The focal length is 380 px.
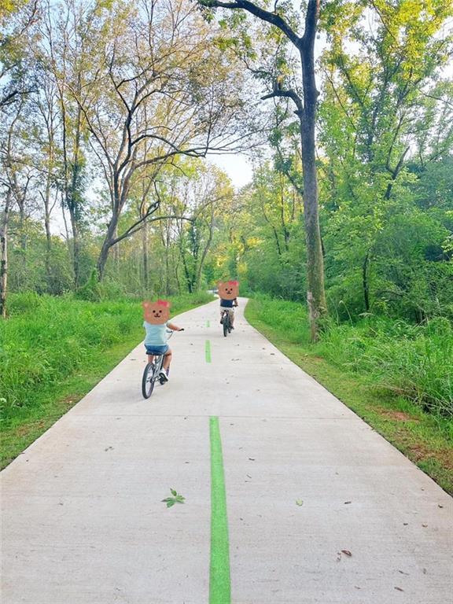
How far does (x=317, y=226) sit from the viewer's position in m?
10.6

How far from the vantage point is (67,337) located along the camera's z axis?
27.9 ft

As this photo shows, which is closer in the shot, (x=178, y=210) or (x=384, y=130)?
(x=384, y=130)

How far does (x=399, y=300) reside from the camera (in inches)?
443

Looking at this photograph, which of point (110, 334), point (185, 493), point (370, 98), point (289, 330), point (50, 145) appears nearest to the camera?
point (185, 493)

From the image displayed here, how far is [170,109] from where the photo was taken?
70.9ft

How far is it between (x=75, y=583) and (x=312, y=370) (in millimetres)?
6026

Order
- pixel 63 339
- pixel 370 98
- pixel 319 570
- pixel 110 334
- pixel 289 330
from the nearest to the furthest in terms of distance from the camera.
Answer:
pixel 319 570, pixel 63 339, pixel 110 334, pixel 289 330, pixel 370 98

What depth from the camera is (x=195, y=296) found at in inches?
1416

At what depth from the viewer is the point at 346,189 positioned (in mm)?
14938

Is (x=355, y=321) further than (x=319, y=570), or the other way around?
(x=355, y=321)

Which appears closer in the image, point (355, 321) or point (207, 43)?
point (355, 321)

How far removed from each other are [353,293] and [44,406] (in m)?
9.47

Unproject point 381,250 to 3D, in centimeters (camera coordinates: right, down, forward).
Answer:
(476, -159, 1184)

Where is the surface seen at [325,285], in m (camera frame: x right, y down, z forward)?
(4.15, -0.71, 16.05)

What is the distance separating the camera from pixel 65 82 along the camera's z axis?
18.8 metres

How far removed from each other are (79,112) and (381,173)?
17.2m

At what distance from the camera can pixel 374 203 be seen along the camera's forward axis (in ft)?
37.7

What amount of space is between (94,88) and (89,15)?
2.94m

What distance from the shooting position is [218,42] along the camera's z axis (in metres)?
11.5

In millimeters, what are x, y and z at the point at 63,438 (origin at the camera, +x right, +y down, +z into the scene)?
(-1768, 1478, 4164)

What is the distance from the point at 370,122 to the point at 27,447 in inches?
656

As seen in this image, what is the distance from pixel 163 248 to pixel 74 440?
1486 inches
